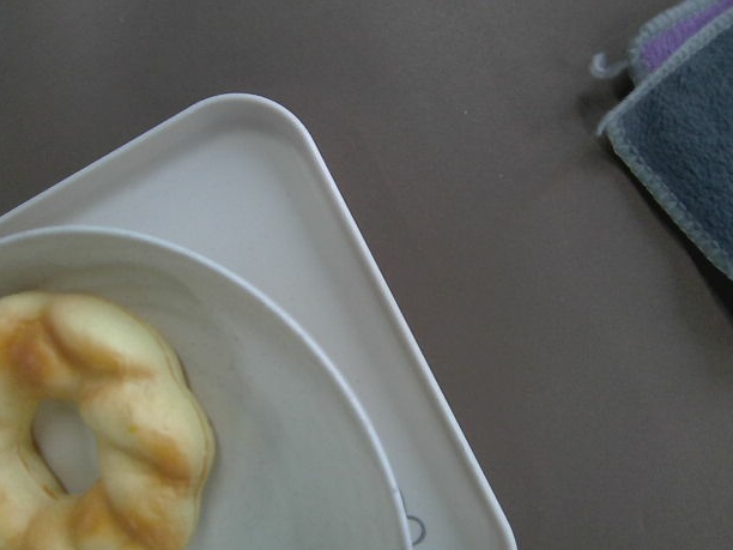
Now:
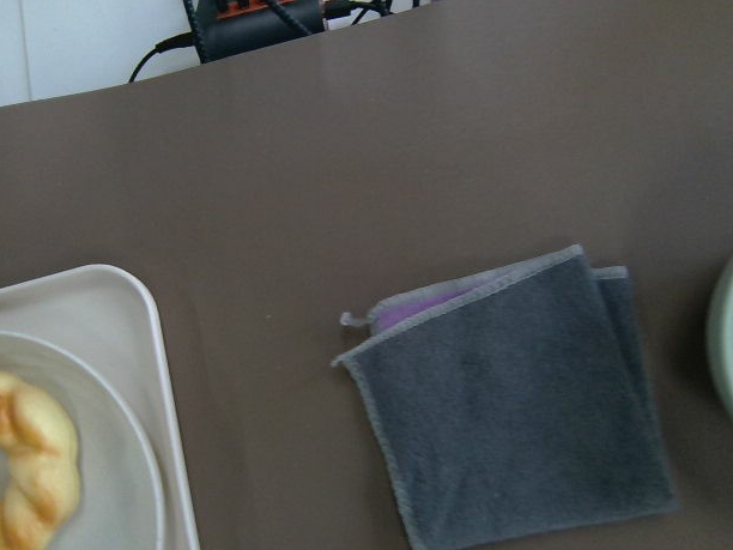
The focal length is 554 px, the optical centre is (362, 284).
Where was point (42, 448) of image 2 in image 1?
[121, 371]
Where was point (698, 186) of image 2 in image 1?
out of view
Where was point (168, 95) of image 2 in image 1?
out of view
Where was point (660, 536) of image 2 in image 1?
out of view
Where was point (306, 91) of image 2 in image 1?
out of view
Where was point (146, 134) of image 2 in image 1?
out of view
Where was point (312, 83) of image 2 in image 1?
out of view
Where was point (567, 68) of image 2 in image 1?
out of view
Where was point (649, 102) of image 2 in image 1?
out of view
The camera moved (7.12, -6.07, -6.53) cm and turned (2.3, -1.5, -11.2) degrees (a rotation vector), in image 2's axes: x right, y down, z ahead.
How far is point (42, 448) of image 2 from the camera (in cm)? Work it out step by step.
In image 1: (121, 371)
Lens distortion: small
Without the rotation = (121, 371) rotated by (-2.3, 1.5, 11.2) degrees = (122, 346)
Disparity in y = 346 - 448 = -102 px
Pixels from centre = 346 - 284 = 62 px
Depth = (focal length × move down - pixels from centre × move ahead) / disparity = (554 × (-6.07) - 62 × (-6.53)) / (-102) = (-3362.78 - (-404.86)) / (-102) = -2957.92 / (-102) = 29.0 cm
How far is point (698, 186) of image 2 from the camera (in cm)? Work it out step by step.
In image 1: out of view, so can't triangulate
Estimated depth ≈ 29.9 cm
